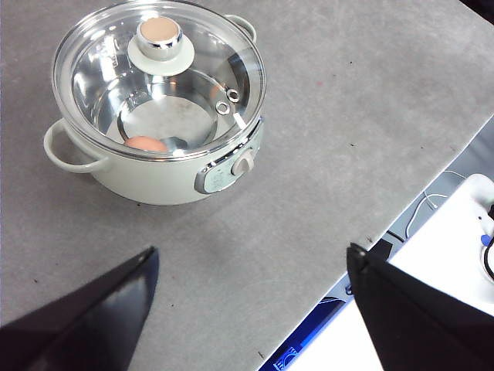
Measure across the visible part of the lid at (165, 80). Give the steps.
Physical span ≈ 23.7 cm
Edge pixels: (52, 80), (264, 80)
Span in the image = 264 - 52 = 212 px
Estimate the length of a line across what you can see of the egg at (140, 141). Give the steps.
Physical span ≈ 4.4 cm
Edge pixels: (126, 140), (164, 145)
Span in the image = sqrt((164 - 126)^2 + (145 - 140)^2) = 38 px
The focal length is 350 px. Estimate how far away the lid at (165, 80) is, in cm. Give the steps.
Depth = focal length * physical span / span in the image = 350 * 23.7 / 212 = 39.1 cm
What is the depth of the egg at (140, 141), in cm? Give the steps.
Depth = focal length * physical span / span in the image = 350 * 4.4 / 38 = 40.5 cm
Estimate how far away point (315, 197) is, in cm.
52.3
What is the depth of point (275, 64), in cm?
62.4
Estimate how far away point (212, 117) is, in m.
0.526
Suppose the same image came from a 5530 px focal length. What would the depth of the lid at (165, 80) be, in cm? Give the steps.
Depth = focal length * physical span / span in the image = 5530 * 23.7 / 212 = 618.2 cm
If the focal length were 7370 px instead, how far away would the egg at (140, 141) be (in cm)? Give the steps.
Depth = focal length * physical span / span in the image = 7370 * 4.4 / 38 = 853.4 cm
